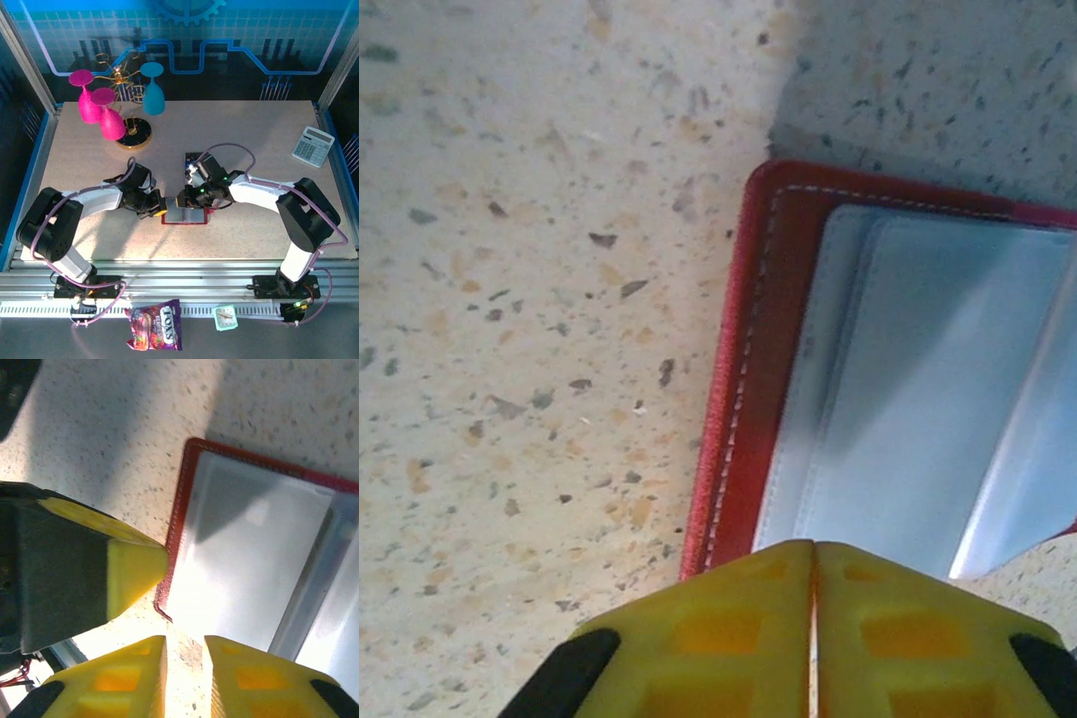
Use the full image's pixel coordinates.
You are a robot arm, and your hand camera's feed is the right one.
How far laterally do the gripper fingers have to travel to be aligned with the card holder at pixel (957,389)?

right by 2.8 cm

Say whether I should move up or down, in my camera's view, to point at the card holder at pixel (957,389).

up

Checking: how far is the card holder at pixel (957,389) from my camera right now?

roughly 11.5 cm

